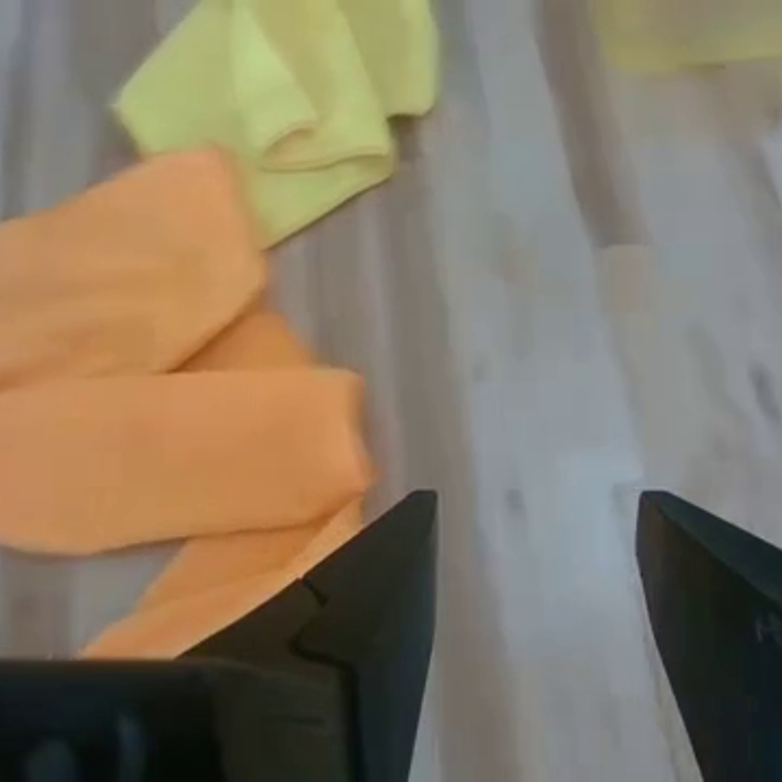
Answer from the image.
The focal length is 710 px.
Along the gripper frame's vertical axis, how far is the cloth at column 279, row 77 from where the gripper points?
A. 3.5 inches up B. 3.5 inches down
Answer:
A
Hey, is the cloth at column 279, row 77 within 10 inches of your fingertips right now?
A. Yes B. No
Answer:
B
